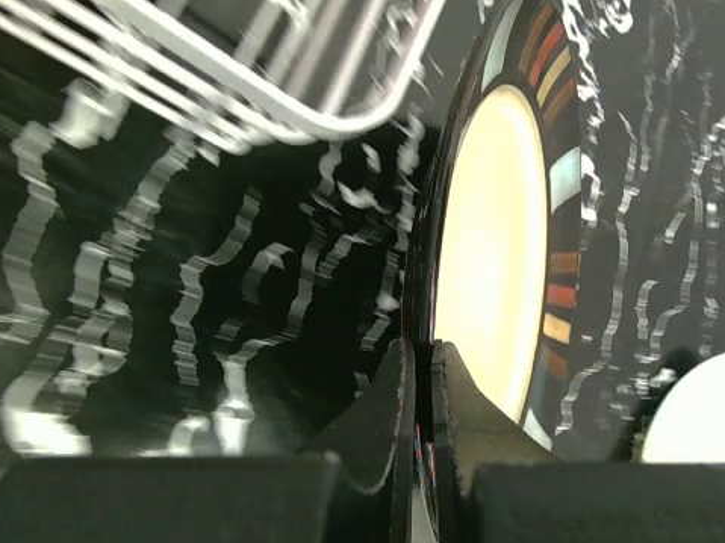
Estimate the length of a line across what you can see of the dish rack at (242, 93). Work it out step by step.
Real size ≈ 17.6 cm
Edges: (9, 34), (432, 34)
Size in the image = 432 − 9 = 423 px
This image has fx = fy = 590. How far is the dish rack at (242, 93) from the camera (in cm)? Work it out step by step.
Depth = focal length × real size ÷ size in the image = 590 × 17.6 ÷ 423 = 24.5 cm
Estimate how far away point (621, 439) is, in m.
0.362
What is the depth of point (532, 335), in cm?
24.0
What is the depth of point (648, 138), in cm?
39.0
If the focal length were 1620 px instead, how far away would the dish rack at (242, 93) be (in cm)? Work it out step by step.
Depth = focal length × real size ÷ size in the image = 1620 × 17.6 ÷ 423 = 67.4 cm
